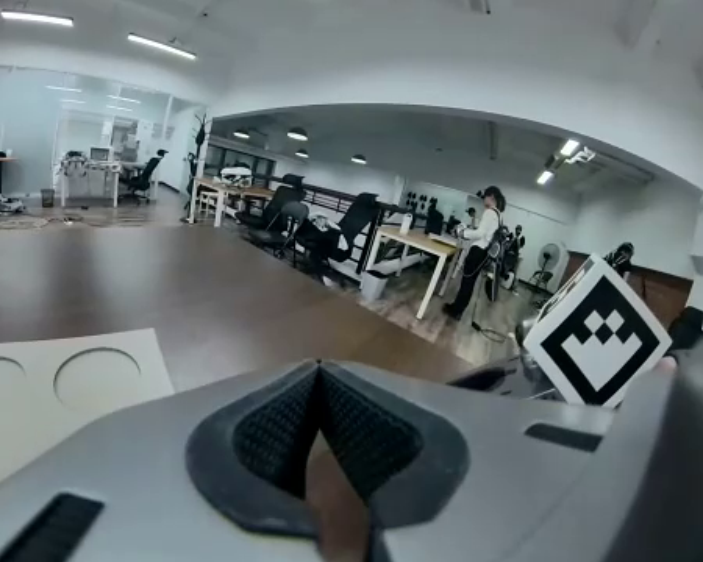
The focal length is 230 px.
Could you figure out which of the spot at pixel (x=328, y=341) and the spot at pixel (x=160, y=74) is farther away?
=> the spot at pixel (x=160, y=74)
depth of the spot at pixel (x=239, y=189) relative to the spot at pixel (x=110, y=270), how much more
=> about 2.19 m
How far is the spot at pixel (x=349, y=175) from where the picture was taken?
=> about 5.00 m
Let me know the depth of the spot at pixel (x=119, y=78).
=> about 1.90 m
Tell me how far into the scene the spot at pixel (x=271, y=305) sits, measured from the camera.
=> about 0.45 m
